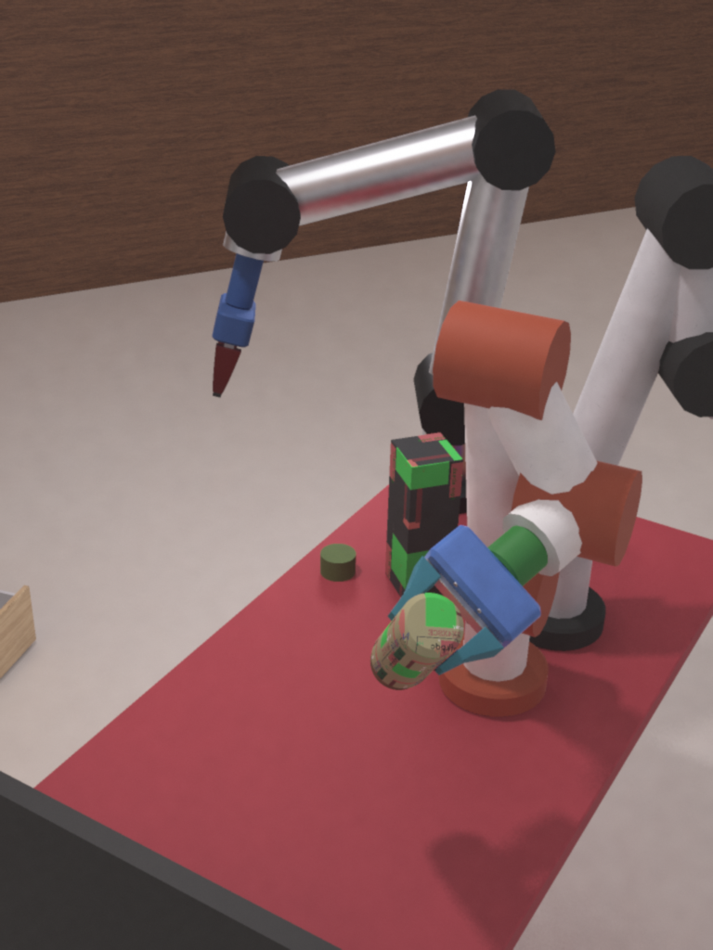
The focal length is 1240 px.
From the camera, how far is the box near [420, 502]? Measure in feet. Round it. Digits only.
5
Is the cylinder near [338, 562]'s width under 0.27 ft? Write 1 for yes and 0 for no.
1
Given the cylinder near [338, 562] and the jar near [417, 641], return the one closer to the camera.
jar
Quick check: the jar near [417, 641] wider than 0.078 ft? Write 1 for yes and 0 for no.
1
